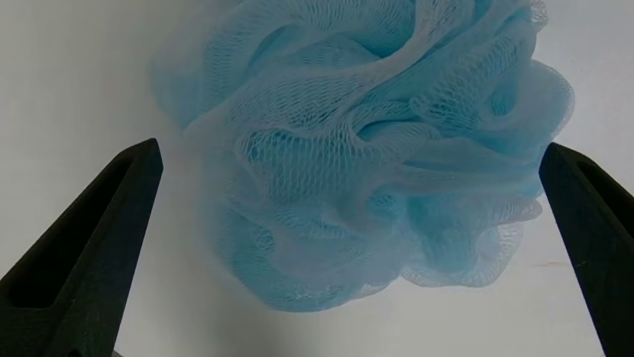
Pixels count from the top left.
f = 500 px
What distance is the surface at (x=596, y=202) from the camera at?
Around 97 millimeters.
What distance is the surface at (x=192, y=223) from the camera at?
Around 270 millimeters.
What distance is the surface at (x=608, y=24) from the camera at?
Around 199 millimeters.
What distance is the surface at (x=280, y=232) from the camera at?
Around 124 millimeters.
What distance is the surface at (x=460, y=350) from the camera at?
Around 297 millimeters.
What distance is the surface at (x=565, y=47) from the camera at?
Around 204 millimeters.
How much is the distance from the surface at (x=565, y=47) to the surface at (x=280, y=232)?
Around 153 millimeters.
